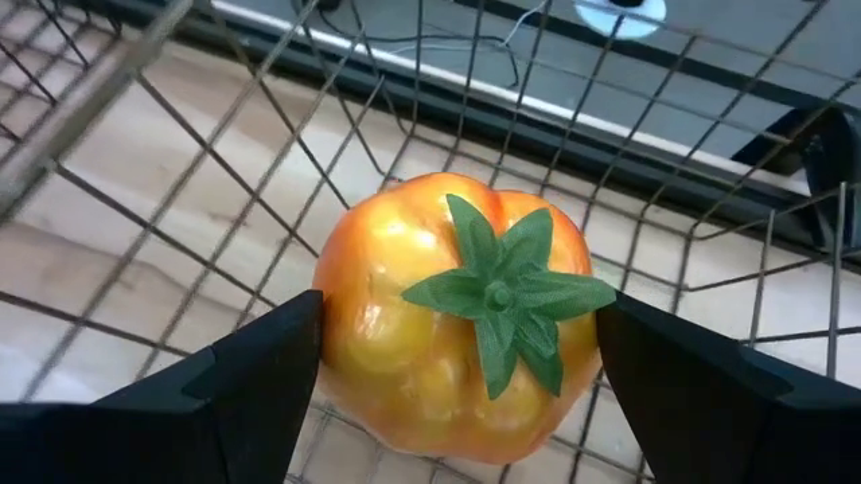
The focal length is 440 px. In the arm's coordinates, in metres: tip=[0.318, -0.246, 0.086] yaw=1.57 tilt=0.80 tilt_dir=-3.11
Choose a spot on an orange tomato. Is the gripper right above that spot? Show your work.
Orange tomato: at (405, 377)
Spot straight below the gripper: (472, 315)
Gap right in the image ≈ -0.015 m
Gap up in the image ≈ -0.016 m
Image right, in the arm's axes = (cos(yaw), sin(yaw)) = (cos(1.57), sin(1.57)) = (0.001, 1.000)
Image up, in the arm's axes = (-sin(yaw), cos(yaw)) = (-1.000, 0.001)
Move = gap right × image right + gap up × image up = -0.015 × (0.001, 1.000) + (-0.016) × (-1.000, 0.001) = (0.016, -0.015) m
New position = tip + move = (0.318, -0.246) + (0.016, -0.015) = (0.334, -0.261) m
Distance to move = √(0.016² + (-0.015)²) = 0.022 m
Lined up (within 0.02 m)? 0.022 ≥ 0.02, so no
